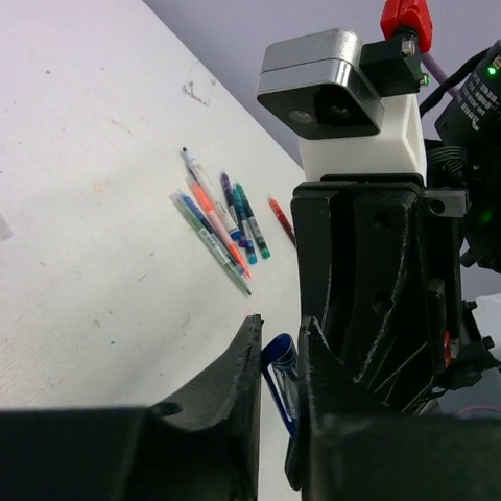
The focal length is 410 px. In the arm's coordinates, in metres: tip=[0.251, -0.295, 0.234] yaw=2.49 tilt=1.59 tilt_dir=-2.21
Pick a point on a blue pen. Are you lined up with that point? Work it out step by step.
Blue pen: pixel (279, 355)
Where the gripper would land if it went straight down: (93, 466)
Offset right in the image ~ -0.005 m, ignoring height (the point only appears right of the landing spot because of the viewpoint)
Offset up in the image ~ -0.016 m, ignoring height (the point only appears above the landing spot because of the viewpoint)
Image right, in the arm's axes = (cos(yaw), sin(yaw)) = (cos(2.49), sin(2.49)) = (-0.795, 0.606)
Image up, in the arm's axes = (-sin(yaw), cos(yaw)) = (-0.606, -0.795)
Move = offset right * image right + offset up * image up = -0.005 * (-0.795, 0.606) + (-0.016) * (-0.606, -0.795) = (0.014, 0.010) m
Target = tip + move = (0.251, -0.295) + (0.014, 0.010) = (0.265, -0.285) m
Distance to move = sqrt(0.014**2 + 0.010**2) = 0.017 m
Lined up (within 0.02 m)? 0.017 < 0.02, so yes
